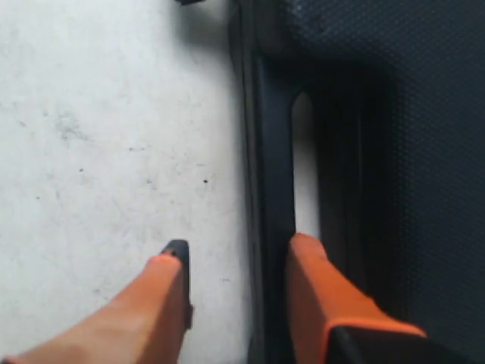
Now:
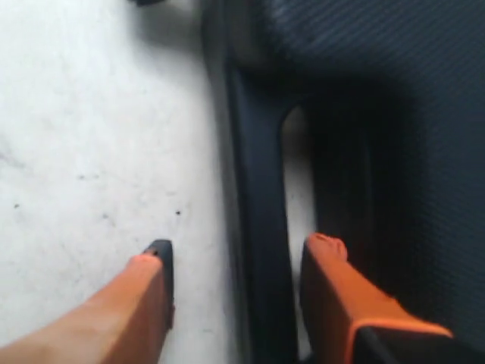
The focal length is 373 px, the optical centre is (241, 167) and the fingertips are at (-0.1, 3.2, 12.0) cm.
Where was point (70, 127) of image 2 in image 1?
[123, 108]
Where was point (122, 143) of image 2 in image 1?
[163, 122]
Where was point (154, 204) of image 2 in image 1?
[187, 173]
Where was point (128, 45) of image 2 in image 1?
[170, 41]
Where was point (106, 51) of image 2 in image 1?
[153, 46]
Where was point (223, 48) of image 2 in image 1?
[251, 38]
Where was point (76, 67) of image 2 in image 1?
[130, 58]
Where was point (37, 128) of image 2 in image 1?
[98, 108]
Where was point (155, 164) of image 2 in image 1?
[188, 140]
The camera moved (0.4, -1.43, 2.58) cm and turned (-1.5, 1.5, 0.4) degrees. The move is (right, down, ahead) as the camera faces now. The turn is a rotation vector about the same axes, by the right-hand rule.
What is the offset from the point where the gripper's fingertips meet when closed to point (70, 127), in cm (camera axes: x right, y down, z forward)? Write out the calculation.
Match in image 1: (123, 108)
Lens distortion: small
Corrected for the turn = (123, 108) rotated by (1.5, -1.5, -0.4) degrees = (111, 98)
Disparity in x = 111 - 70 = 41 px
Pixels from centre = 111 - 241 = -130 px
Depth = (focal length × move right - pixels from centre × move ahead) / disparity = (373 × 0.4 - (-130) × 2.58) / 41 = (149.2 - (-335.4)) / 41 = 484.6 / 41 = 11.8 cm
Right of the camera = (x - centre x) × depth / focal length = (70 - 241) × 11.8 / 373 = -5.4 cm
Down from the camera = (y - centre y) × depth / focal length = (127 - 167) × 11.8 / 373 = -1.3 cm
Offset = (right, down, depth) - fingertips = (-5.4, -1.3, 11.8) - (-0.1, 3.2, 12.0) = (-5.3, -4.5, -0.2) cm
Between the fingers? no
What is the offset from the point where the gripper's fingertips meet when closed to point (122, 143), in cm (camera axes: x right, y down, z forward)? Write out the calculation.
Match in image 1: (163, 122)
Lens distortion: small
Corrected for the turn = (163, 122) rotated by (1.5, -1.5, -0.4) degrees = (152, 112)
Disparity in y = 112 - 143 = -31 px
Pixels from centre = 112 - 167 = -55 px
Depth = (focal length × move down - pixels from centre × move ahead) / disparity = (373 × (-1.43) - (-55) × 2.58) / (-31) = (-533.39 - (-141.9)) / (-31) = -391.49 / (-31) = 12.6 cm
Right of the camera = (x - centre x) × depth / focal length = (122 - 241) × 12.6 / 373 = -4.0 cm
Down from the camera = (y - centre y) × depth / focal length = (143 - 167) × 12.6 / 373 = -0.8 cm
Offset = (right, down, depth) - fingertips = (-4.0, -0.8, 12.6) - (-0.1, 3.2, 12.0) = (-3.9, -4.0, 0.6) cm
Between the fingers? no
